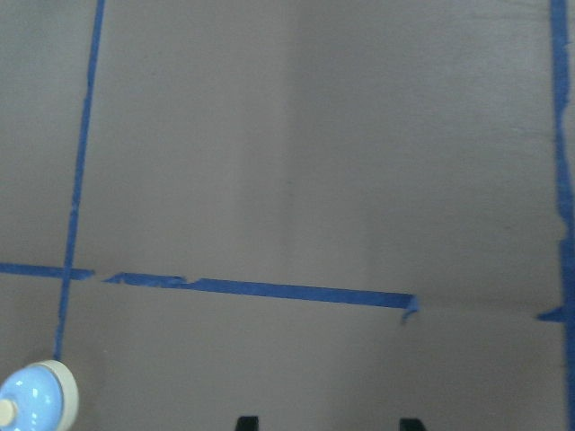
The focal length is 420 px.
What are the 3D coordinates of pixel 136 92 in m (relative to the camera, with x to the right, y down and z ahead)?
(-0.141, -0.113, 0.384)

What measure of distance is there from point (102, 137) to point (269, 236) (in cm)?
19.4

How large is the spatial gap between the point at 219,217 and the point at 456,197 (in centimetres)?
18.0

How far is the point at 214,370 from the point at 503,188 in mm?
248

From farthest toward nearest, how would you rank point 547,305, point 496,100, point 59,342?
point 59,342
point 496,100
point 547,305

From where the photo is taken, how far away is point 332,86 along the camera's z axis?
0.323m

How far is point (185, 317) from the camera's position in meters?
0.336

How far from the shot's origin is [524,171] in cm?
27.2

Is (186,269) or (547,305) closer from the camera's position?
(547,305)

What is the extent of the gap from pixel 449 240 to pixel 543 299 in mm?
65

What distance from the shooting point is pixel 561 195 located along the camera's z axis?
264mm

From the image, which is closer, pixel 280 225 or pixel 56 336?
pixel 280 225

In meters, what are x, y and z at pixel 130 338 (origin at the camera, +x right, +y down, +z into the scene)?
(-0.133, 0.104, 0.350)

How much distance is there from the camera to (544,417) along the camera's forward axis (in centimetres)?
25.0

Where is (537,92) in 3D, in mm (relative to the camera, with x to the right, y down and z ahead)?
(166, -82, 277)

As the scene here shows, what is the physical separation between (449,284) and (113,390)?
0.283 metres

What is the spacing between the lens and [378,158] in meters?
0.304

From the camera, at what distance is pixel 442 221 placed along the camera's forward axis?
284 millimetres

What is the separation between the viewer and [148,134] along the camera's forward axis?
373 mm

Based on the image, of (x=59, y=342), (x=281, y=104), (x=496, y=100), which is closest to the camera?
(x=496, y=100)

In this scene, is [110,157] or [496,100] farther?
[110,157]

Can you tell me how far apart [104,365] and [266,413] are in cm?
15.0

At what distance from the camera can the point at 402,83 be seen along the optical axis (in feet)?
1.004
